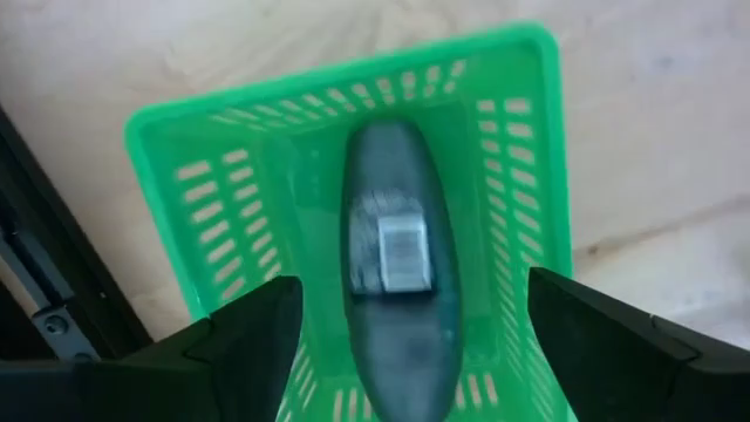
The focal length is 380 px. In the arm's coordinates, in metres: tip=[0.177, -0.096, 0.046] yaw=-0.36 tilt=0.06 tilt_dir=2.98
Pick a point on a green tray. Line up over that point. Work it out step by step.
Green tray: at (236, 150)
Spot straight below the gripper: (412, 257)
Error right in the image ≈ -0.071 m
Error up in the image ≈ 0.027 m
Image right, in the arm's axes = (cos(yaw), sin(yaw)) = (cos(-0.36), sin(-0.36)) = (0.936, -0.352)
Image up, in the arm's axes = (-sin(yaw), cos(yaw)) = (0.352, 0.936)
Move = error right · image right + error up · image up = -0.071 · (0.936, -0.352) + 0.027 · (0.352, 0.936) = (-0.057, 0.050) m
Target = tip + move = (0.177, -0.096) + (-0.057, 0.050) = (0.120, -0.046) m
Distance to move = √((-0.057)² + 0.050²) = 0.076 m
Lined up already (within 0.02 m)? 0.076 ≥ 0.02, so no
